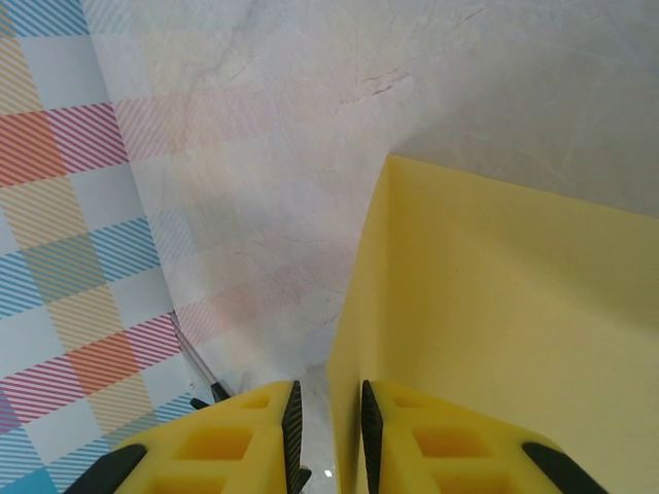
Q: Tell me whether the jaws would still fall short of the yellow sheet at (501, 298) once pushed 6 cm along their axis. (yes/no)
A: no
Q: How big is the sideways gap from the hand to the yellow sheet, and which way (cm)? Reply in plain English.
A: It comes to 5 cm right.
